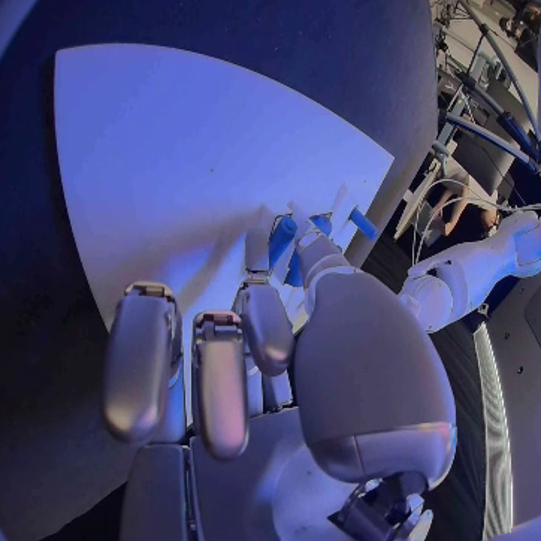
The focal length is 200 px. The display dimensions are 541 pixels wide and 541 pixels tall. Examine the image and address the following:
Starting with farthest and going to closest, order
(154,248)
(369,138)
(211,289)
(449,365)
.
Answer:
(449,365) → (369,138) → (211,289) → (154,248)

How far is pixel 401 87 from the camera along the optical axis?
0.173 metres

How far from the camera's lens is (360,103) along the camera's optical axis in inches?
5.77

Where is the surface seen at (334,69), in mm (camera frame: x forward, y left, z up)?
(107, -39, 110)

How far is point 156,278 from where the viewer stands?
0.105m

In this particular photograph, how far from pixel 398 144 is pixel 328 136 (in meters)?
0.223

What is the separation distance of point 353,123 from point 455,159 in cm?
149.7

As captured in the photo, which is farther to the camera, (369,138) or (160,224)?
(369,138)

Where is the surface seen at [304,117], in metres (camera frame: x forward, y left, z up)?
(0.115, -0.020, 0.079)

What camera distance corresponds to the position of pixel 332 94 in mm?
120

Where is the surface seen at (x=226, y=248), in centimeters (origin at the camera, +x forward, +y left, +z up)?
(13.7, 3.0, 1.2)

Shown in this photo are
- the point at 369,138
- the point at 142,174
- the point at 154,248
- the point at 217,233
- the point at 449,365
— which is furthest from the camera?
the point at 449,365

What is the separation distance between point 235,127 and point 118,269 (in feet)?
0.258

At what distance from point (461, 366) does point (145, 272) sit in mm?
2542

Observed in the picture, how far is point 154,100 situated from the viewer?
59mm

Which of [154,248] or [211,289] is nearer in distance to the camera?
[154,248]

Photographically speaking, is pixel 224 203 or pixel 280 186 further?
pixel 280 186

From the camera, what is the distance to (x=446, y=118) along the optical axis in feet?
1.324

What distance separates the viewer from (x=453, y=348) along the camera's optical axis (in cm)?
151.5

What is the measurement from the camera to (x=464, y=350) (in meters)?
1.587

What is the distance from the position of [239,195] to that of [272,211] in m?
0.037

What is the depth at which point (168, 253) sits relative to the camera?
10.3 cm

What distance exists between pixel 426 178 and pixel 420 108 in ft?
4.583
